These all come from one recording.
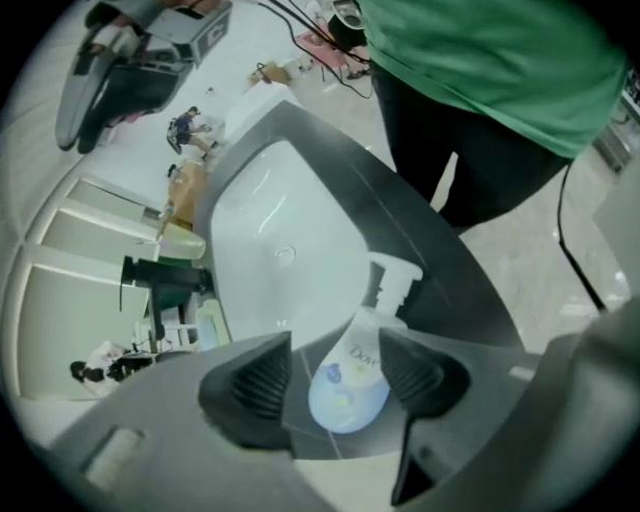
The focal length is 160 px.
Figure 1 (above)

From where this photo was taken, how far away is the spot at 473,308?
Around 120 millimeters
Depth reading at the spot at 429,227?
Around 155 millimeters
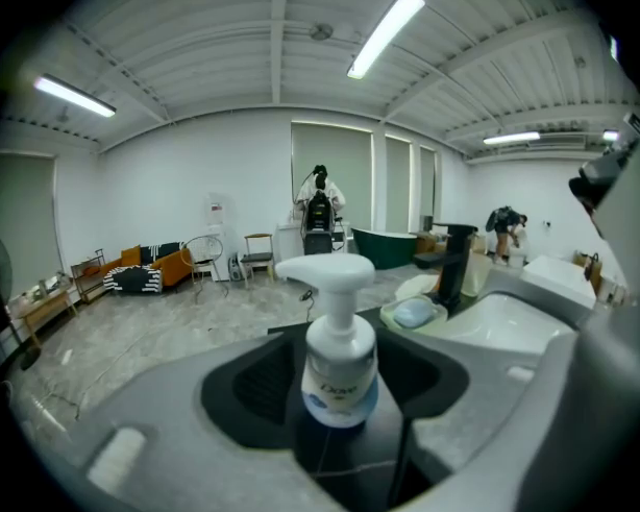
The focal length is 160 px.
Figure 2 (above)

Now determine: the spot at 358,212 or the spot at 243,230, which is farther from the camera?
The spot at 358,212
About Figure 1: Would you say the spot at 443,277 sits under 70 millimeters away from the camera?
No
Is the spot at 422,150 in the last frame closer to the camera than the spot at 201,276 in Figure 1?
No
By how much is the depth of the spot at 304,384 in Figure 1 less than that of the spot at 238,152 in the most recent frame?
1932 millimeters
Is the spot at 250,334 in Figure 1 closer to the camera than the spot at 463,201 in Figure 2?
Yes
